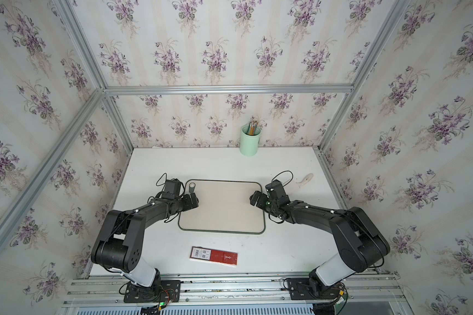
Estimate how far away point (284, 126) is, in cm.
118.2
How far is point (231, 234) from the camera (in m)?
0.89
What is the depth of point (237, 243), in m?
0.86
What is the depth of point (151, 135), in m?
1.20
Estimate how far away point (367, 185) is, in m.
0.94
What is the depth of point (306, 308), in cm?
71.6
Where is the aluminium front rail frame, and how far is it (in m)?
(271, 296), 0.738 m
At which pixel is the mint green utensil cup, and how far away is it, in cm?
(249, 144), 114.0 cm
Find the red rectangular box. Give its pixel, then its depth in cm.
(223, 256), 81.2 cm
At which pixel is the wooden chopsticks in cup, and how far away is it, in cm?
(252, 125), 110.7 cm
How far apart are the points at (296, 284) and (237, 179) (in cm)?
52.0
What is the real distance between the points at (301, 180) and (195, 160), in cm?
63.4
